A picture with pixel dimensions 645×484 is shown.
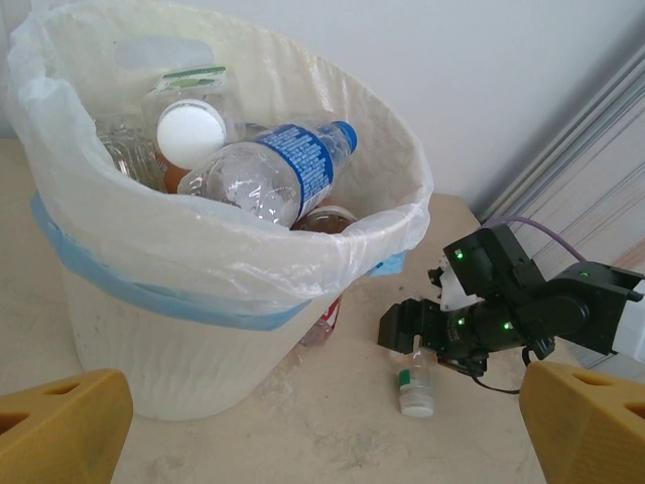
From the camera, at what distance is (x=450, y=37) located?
24.86 inches

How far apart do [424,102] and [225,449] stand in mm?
634

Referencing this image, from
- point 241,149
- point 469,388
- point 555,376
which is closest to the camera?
point 555,376

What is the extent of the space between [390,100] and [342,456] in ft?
1.839

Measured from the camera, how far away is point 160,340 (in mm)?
248

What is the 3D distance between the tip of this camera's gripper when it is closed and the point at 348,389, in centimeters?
42.1

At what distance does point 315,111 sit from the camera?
1.236ft

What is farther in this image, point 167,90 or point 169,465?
point 169,465

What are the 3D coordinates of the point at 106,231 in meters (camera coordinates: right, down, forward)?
(-0.094, -0.004, 0.173)

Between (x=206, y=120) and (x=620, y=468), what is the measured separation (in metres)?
0.228

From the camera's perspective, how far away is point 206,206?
167mm

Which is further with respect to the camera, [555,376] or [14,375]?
[14,375]

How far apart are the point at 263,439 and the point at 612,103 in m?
0.841

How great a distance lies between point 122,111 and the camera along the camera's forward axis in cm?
32.4

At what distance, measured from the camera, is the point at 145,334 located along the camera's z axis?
0.805 ft

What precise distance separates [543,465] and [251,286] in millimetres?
134

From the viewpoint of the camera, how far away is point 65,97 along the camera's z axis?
0.547 ft

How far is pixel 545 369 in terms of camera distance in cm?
8.3

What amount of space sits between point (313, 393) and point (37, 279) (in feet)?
1.092

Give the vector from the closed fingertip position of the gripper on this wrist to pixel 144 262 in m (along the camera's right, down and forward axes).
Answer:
(-0.082, -0.023, 0.088)

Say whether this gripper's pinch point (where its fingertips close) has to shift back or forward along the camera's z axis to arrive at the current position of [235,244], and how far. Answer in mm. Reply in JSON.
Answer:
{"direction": "forward", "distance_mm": 79}

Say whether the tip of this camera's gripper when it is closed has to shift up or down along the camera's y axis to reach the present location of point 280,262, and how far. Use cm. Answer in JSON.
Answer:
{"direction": "up", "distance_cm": 2.4}

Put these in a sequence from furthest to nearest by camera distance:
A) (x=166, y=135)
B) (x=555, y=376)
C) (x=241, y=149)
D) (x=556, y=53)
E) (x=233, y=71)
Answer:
(x=556, y=53) > (x=233, y=71) > (x=166, y=135) > (x=241, y=149) > (x=555, y=376)

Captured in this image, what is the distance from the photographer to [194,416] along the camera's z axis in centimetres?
38.2

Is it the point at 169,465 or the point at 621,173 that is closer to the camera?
the point at 169,465

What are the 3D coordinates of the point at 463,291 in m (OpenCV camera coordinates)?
(0.168, 0.061, 0.454)

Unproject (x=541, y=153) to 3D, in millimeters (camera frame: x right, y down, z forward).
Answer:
(487, -187, 850)
